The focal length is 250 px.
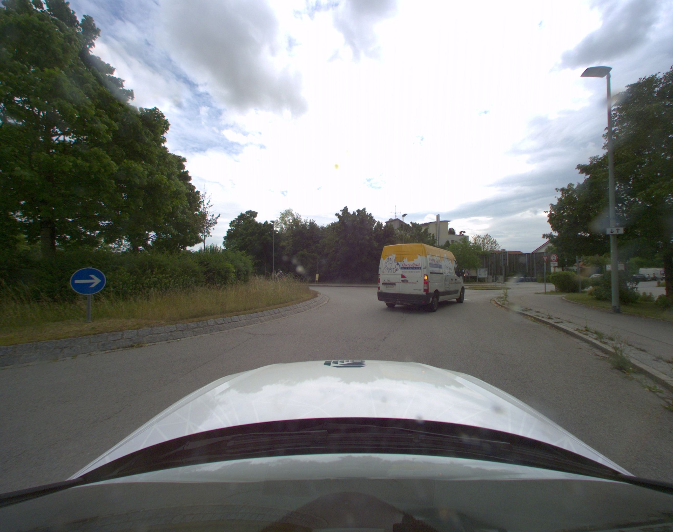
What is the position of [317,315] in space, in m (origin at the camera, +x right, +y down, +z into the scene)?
(-0.77, 1.62, 8.09)

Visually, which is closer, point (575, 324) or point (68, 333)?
point (68, 333)

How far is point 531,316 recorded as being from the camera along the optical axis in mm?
8226

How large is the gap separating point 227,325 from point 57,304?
449 cm

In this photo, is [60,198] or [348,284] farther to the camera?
[348,284]

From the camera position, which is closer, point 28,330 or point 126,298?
point 28,330

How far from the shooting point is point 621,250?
9.28 m

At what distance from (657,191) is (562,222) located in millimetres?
3487

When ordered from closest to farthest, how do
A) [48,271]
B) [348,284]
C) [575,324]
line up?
[575,324]
[48,271]
[348,284]

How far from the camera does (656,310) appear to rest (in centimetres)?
840

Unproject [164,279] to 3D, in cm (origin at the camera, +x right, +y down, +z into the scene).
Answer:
(-592, 49, 845)

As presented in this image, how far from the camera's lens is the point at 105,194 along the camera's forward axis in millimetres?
6651

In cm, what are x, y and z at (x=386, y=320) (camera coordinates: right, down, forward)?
(133, 162, 743)

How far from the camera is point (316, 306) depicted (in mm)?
10014

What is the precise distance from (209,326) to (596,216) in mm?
14231

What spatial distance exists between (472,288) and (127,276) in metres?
24.5

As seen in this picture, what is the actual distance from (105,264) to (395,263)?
9.42 meters

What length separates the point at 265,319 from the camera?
285 inches

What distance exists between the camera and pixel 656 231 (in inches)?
366

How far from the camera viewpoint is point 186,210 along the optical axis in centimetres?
1122

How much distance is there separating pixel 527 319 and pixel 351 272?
2454 centimetres

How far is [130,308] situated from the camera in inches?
265

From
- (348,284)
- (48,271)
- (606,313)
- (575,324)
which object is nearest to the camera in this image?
(575,324)
